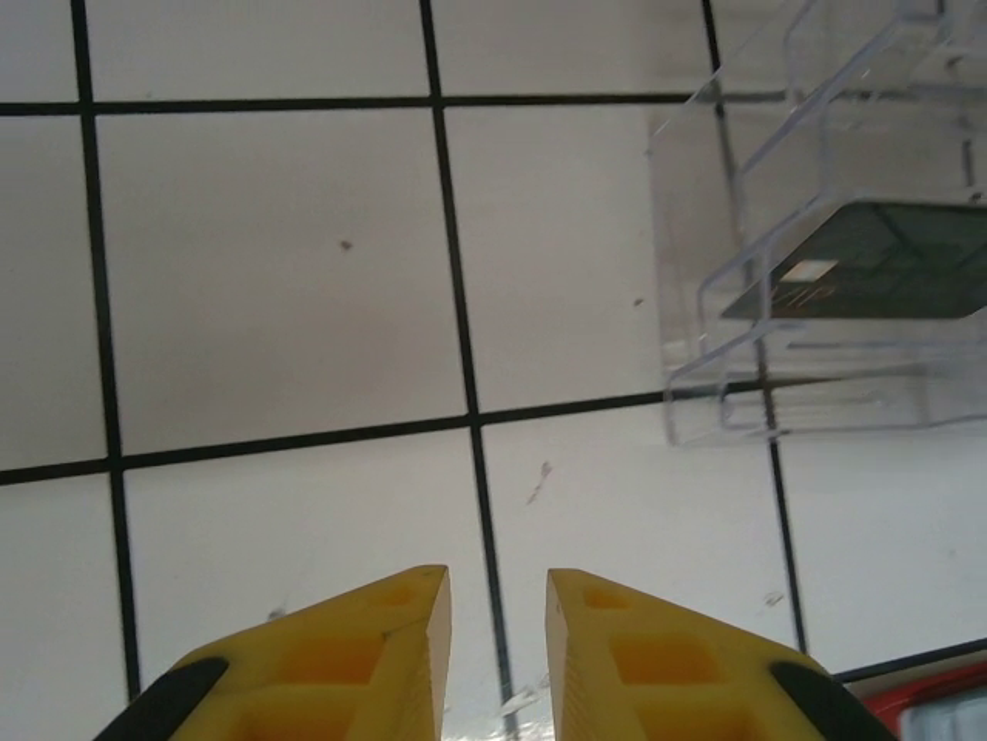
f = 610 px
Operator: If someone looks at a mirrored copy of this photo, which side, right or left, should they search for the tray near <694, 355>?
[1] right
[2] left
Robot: [2] left
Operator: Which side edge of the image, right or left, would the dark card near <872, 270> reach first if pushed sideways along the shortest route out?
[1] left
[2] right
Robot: [2] right
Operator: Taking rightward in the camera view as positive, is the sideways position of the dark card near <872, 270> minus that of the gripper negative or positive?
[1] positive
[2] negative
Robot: [1] positive
